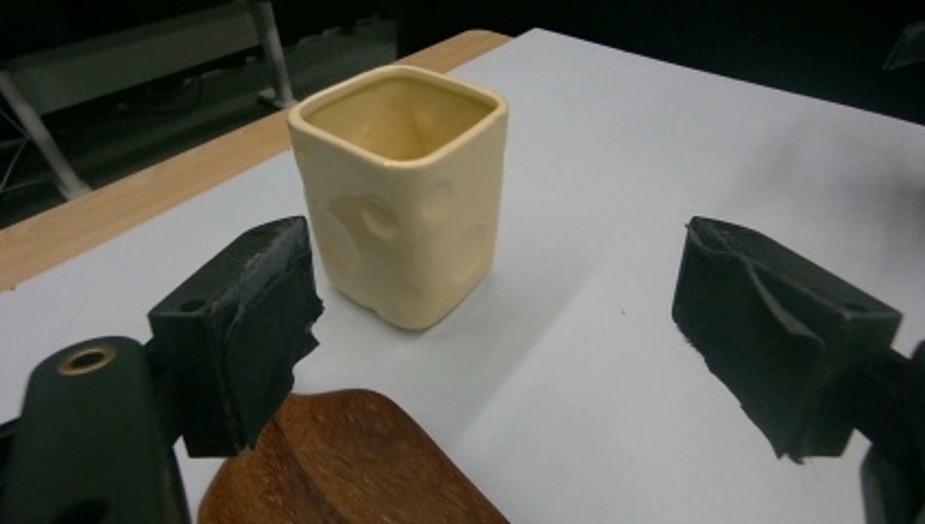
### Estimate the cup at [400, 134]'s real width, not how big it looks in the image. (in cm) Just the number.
9.4

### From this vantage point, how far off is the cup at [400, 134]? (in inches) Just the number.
10.6

